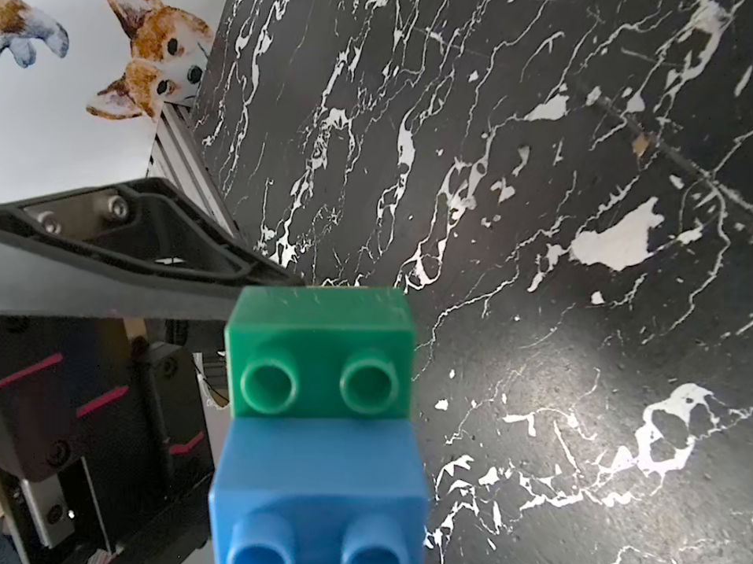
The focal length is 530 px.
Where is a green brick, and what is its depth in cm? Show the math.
Pixel: (317, 344)
Edge pixels: (227, 351), (413, 353)
Apparent span = √((413 - 227)² + (353 - 351)²) = 186 px
Physical span ≈ 3.2 cm
Distance = focal length × physical span / apparent span = 530 × 3.2 / 186 = 9.1 cm
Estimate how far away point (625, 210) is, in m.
0.24
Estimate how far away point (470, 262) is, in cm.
31.1
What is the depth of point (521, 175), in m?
0.28
